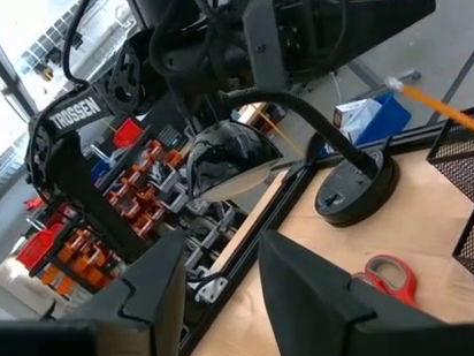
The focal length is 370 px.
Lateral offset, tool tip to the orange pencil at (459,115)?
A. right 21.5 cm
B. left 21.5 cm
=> A
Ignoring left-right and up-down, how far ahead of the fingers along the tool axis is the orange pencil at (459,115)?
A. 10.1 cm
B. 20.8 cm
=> B
